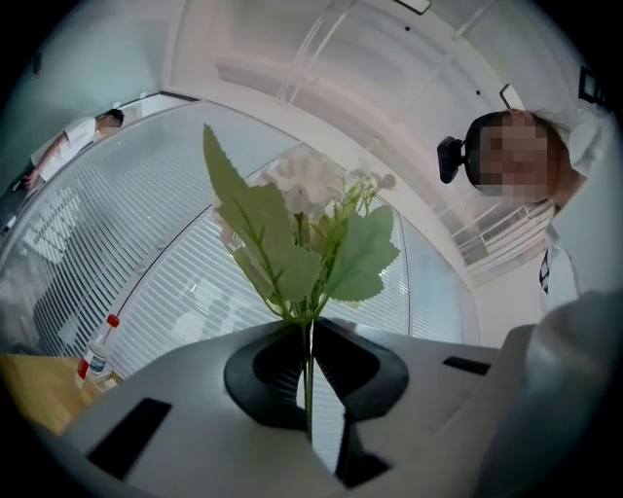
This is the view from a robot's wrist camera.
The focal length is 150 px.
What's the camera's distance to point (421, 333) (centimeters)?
65.0 centimeters
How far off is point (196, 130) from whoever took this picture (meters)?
0.640 meters
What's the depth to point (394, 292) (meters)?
0.720 meters
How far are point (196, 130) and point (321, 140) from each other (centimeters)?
107.5 centimeters
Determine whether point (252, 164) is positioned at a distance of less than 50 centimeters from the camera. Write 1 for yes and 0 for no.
0
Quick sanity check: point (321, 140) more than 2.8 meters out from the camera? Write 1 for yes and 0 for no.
0
